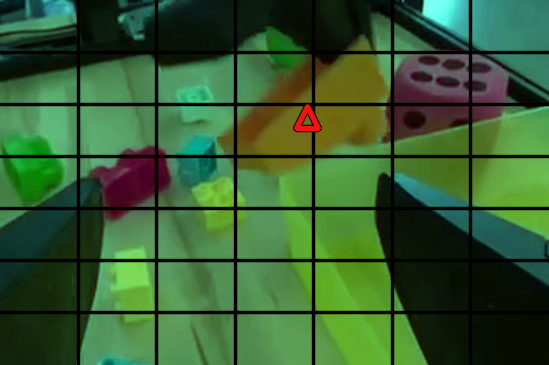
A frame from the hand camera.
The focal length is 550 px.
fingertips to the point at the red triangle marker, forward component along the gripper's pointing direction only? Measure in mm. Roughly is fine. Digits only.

160

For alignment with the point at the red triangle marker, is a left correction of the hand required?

no

